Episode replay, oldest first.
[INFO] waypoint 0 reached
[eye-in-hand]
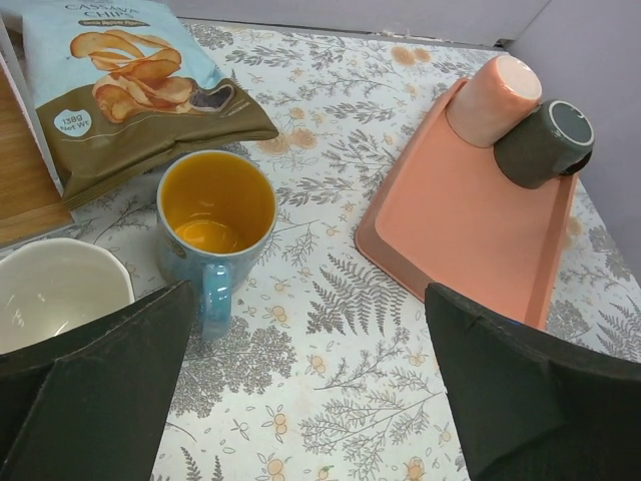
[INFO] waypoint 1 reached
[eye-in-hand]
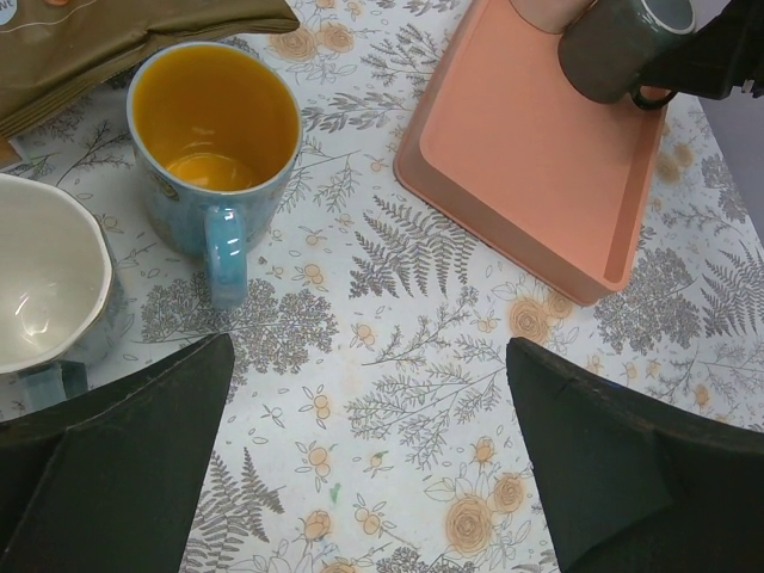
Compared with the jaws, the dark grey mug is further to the right in the image.
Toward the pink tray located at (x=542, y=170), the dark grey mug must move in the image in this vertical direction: down.
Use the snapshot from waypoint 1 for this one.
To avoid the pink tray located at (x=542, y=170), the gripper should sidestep left.
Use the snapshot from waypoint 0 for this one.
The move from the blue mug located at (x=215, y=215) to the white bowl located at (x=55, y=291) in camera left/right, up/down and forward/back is 3 in to the left, 2 in down and 5 in back.
